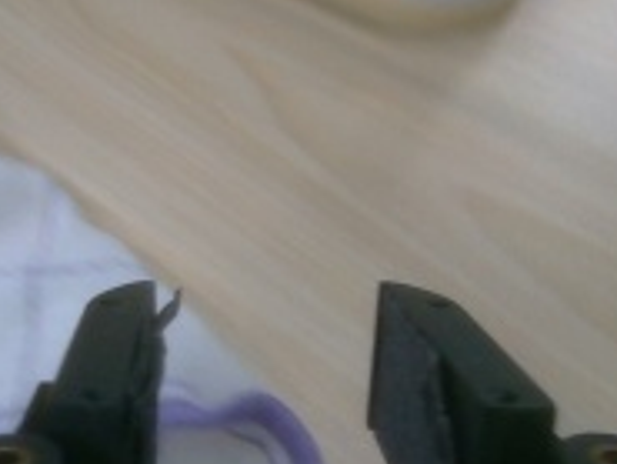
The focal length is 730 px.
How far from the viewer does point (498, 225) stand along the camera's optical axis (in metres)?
0.201

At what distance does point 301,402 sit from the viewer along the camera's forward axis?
0.547 ft

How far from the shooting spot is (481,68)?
23.6 centimetres

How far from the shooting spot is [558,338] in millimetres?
183

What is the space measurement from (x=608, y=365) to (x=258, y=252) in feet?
0.288

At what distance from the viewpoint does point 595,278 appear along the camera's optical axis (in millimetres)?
194

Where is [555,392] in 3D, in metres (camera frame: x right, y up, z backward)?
(0.056, -0.037, -0.175)

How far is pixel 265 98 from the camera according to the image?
222mm

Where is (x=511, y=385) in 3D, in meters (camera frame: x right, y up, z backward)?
(0.021, -0.016, -0.078)

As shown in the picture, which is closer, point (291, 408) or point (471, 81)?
point (291, 408)

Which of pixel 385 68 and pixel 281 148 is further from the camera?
pixel 385 68

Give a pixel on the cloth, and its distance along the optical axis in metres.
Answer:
(278, 455), 0.158 metres

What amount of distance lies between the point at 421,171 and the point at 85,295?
98mm

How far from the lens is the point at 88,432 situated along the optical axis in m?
0.068

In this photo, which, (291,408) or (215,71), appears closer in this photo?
(291,408)

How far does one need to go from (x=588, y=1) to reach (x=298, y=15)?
94mm

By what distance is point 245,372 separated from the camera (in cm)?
16.9

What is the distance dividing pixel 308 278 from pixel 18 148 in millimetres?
93
